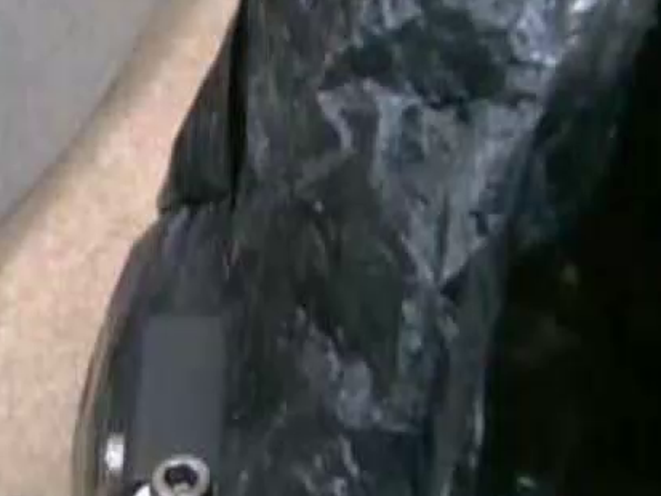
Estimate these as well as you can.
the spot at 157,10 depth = 73.1 centimeters
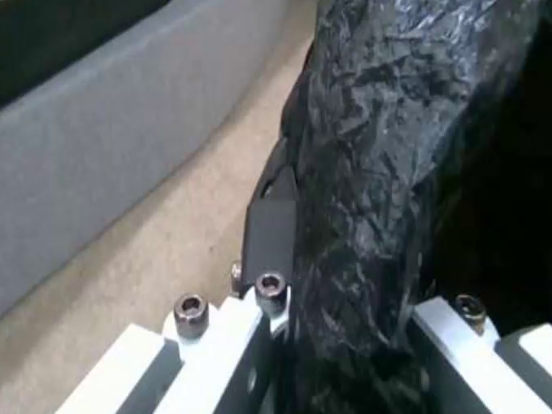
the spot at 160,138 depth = 58.2 centimeters
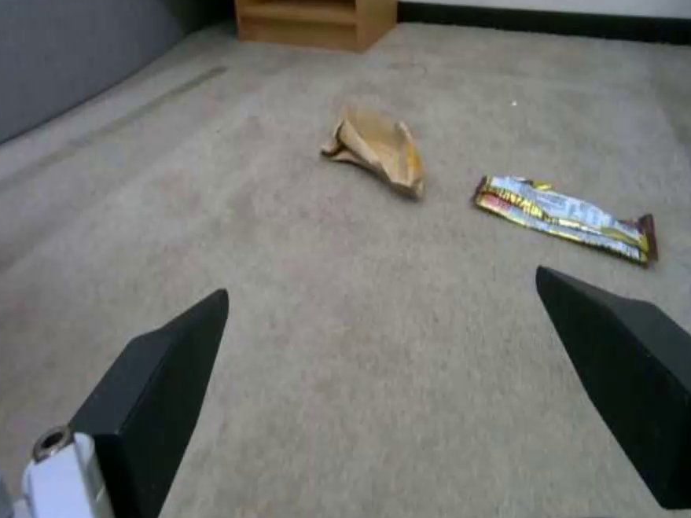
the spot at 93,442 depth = 7.6 centimeters
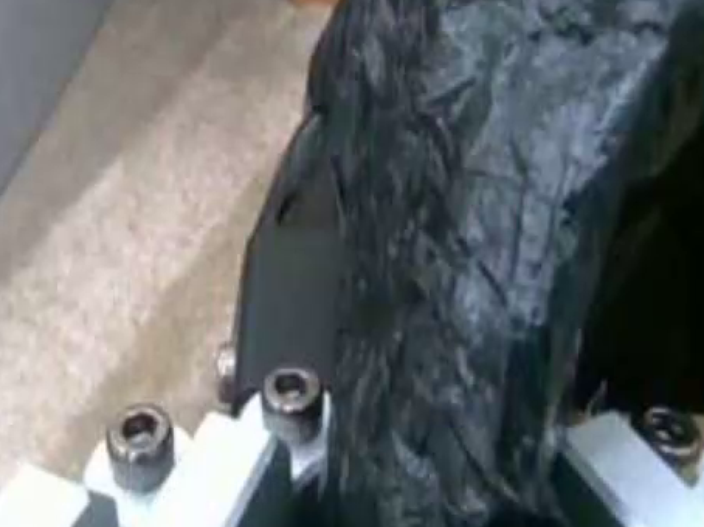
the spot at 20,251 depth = 53.7 centimeters
